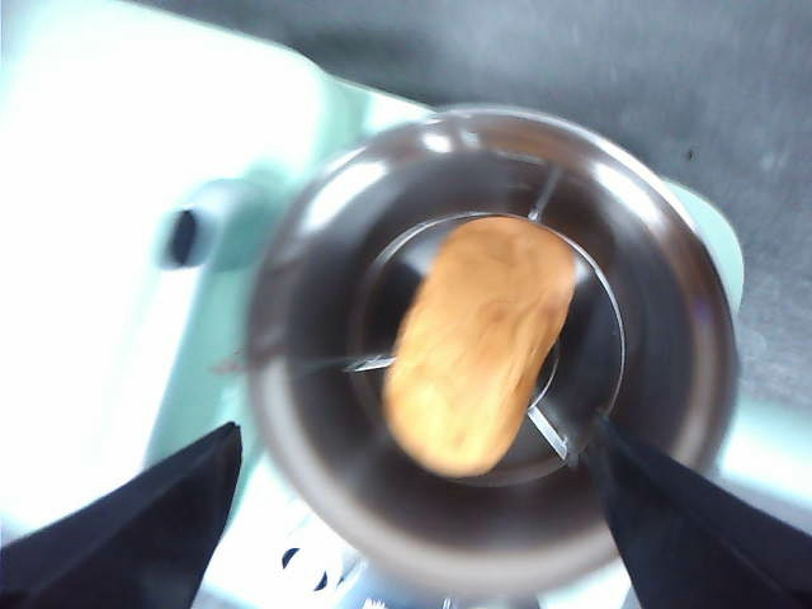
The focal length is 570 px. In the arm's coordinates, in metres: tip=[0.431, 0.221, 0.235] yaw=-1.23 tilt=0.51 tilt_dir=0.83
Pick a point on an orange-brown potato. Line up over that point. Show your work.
Orange-brown potato: at (482, 340)
Where the gripper would land: (471, 406)
Offset right in the picture ≈ 0.004 m
Offset up in the picture ≈ 0.022 m
Picture right, in the arm's axes = (cos(yaw), sin(yaw)) = (cos(-1.23), sin(-1.23)) = (0.334, -0.942)
Picture up, in the arm's axes = (-sin(yaw), cos(yaw)) = (0.942, 0.334)
Move = offset right × picture right + offset up × picture up = 0.004 × (0.334, -0.942) + 0.022 × (0.942, 0.334) = (0.022, 0.004) m
Target = tip + move = (0.431, 0.221) + (0.022, 0.004) = (0.453, 0.225) m
Distance to move = √(0.022² + 0.004²) = 0.022 m
Lined up before moving (within 0.02 m)? 0.022 ≥ 0.02, so no
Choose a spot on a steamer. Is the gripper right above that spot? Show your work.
Steamer: at (661, 229)
Where the gripper would land: (471, 406)
Offset right in the picture ≈ 0.056 m
Offset up in the picture ≈ 0.053 m
Picture right, in the arm's axes = (cos(yaw), sin(yaw)) = (cos(-1.23), sin(-1.23)) = (0.334, -0.942)
Picture up, in the arm's axes = (-sin(yaw), cos(yaw)) = (0.942, 0.334)
Move = offset right × picture right + offset up × picture up = 0.056 × (0.334, -0.942) + 0.053 × (0.942, 0.334) = (0.069, -0.035) m
Target = tip + move = (0.431, 0.221) + (0.069, -0.035) = (0.500, 0.186) m
Distance to move = √(0.069² + (-0.035)²) = 0.077 m
Lined up (within 0.02 m)? 0.077 ≥ 0.02, so no
